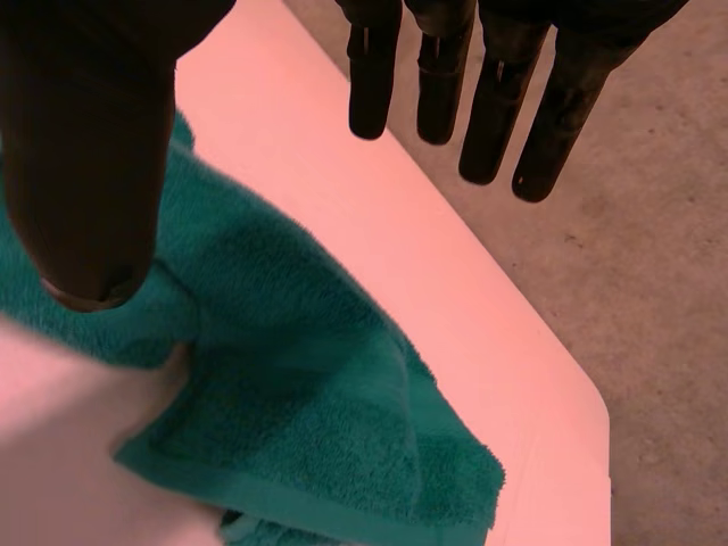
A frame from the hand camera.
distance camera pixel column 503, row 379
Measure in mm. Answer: 487 mm.
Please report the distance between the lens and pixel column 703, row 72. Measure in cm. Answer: 51.7 cm.
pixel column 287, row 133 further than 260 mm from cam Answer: Yep.
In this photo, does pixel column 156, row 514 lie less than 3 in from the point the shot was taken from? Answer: Nope.
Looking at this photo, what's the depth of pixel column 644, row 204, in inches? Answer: 22.9 in.
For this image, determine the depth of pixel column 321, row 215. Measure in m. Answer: 0.432 m.
